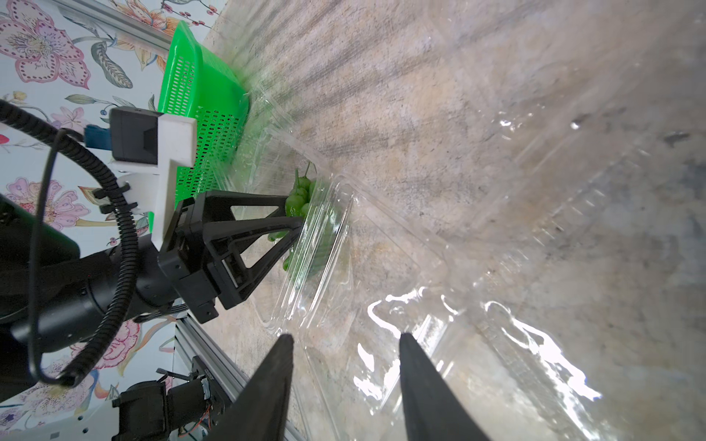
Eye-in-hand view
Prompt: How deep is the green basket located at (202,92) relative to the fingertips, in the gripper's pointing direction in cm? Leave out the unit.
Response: 34.0

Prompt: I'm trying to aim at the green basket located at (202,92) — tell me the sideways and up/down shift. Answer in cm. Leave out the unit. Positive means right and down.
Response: -21.6, -7.1

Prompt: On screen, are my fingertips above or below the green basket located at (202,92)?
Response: below

